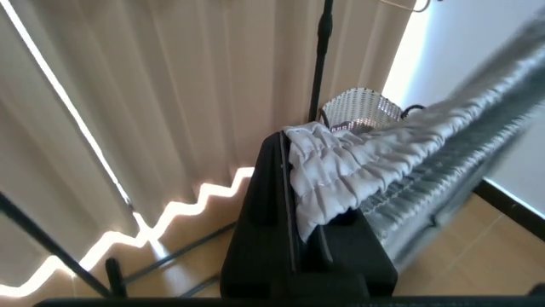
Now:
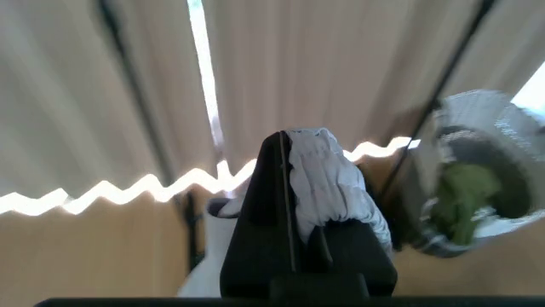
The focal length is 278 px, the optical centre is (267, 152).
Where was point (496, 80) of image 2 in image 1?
[367, 73]
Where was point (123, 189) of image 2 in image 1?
[19, 285]
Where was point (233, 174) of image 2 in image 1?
[152, 225]
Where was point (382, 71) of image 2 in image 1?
[270, 89]
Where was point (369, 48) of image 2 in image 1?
[250, 72]
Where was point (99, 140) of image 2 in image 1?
out of view
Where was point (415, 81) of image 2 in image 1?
[302, 90]
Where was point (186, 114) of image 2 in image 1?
[79, 180]
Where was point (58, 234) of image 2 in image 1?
out of view
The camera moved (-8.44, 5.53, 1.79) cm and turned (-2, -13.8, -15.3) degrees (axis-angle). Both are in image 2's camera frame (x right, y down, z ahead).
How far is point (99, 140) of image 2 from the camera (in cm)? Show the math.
In image 1: out of view, so can't triangulate
Estimated depth ≈ 92.1 cm
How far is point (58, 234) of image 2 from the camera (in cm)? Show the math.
In image 1: out of view, so can't triangulate
Estimated depth ≈ 102.2 cm
